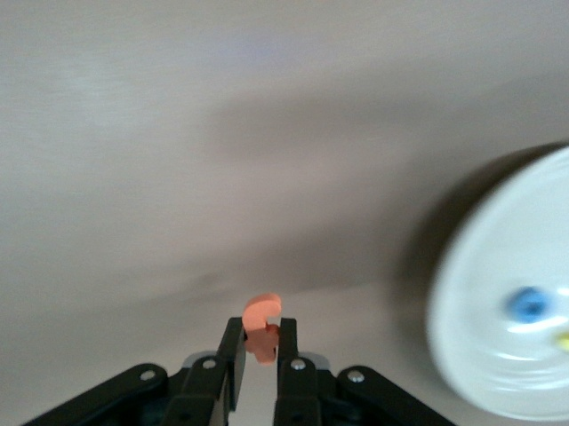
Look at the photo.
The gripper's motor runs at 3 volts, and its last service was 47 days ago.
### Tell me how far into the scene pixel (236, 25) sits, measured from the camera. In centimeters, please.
Close to 17.3 cm.

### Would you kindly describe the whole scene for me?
A black two-fingered gripper holds a small, curvy orange piece above a plain greyish surface. To the right is a round white dish, partly out of view, with a blue object and part of a yellow one on it. The dish and the background look blurry.

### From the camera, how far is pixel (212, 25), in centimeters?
Somewhere near 17.2 cm.

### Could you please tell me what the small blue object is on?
The round white dish

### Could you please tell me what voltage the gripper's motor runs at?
3 volts

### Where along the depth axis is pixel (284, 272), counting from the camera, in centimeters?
Roughly 21.6 cm from the viewpoint.

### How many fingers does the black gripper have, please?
Two

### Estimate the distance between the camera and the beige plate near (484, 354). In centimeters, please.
Looks like 23.7 cm.

